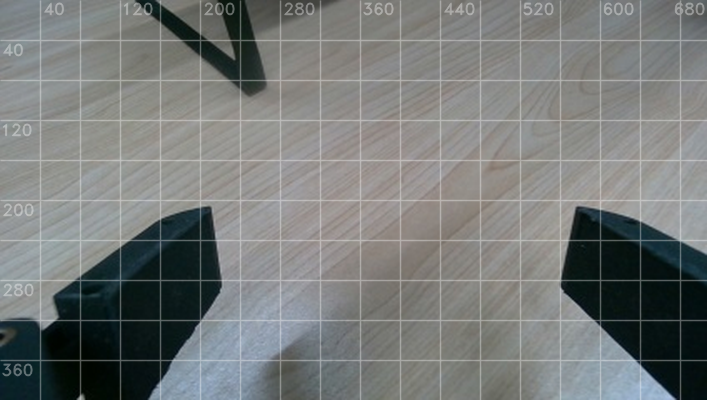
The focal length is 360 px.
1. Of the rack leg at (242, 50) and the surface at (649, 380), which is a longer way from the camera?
The rack leg at (242, 50).
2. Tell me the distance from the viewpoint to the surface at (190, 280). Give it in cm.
About 8.2 cm.
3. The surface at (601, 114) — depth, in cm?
About 23.8 cm.
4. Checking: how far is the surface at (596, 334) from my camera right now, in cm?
About 14.9 cm.
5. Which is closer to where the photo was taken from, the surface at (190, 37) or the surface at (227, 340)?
The surface at (227, 340).
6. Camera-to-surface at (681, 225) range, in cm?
About 18.0 cm.
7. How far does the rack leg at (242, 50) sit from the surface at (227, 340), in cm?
About 18.4 cm.
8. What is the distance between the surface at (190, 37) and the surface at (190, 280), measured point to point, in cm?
About 29.5 cm.
